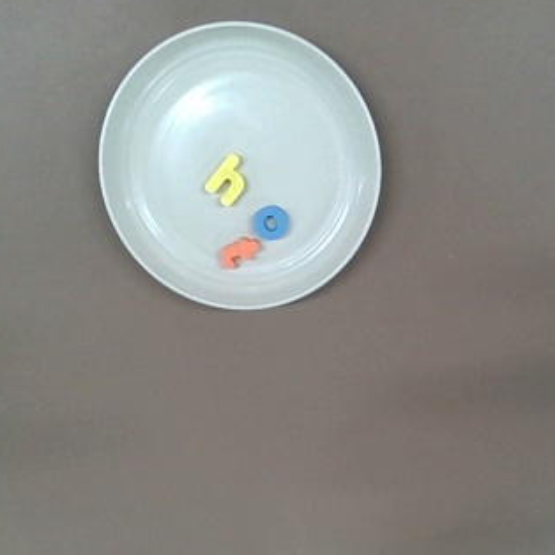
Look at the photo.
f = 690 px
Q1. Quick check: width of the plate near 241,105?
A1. 198 mm

